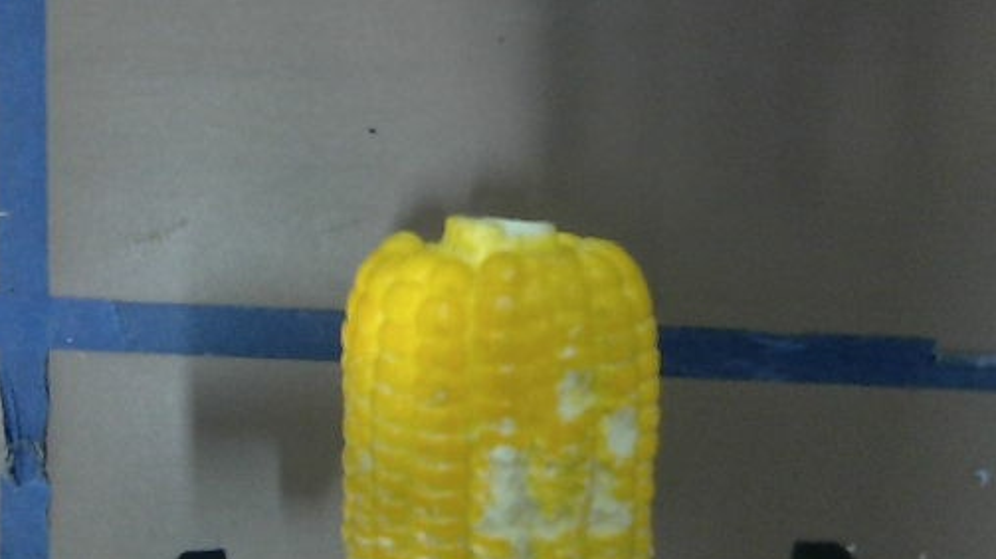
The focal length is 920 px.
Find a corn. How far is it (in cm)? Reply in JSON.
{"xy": [501, 355], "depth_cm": 13.0}
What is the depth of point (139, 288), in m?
0.18
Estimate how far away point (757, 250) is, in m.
0.18
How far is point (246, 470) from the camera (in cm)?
18.0
